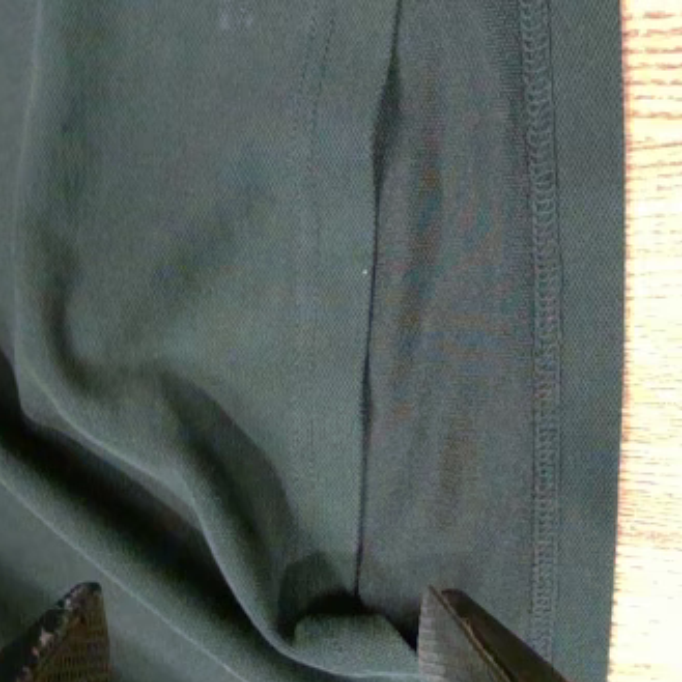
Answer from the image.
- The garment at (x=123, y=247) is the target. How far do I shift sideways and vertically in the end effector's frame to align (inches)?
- left 1.8 in; up 1.0 in
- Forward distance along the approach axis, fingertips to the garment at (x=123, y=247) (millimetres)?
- 114 mm
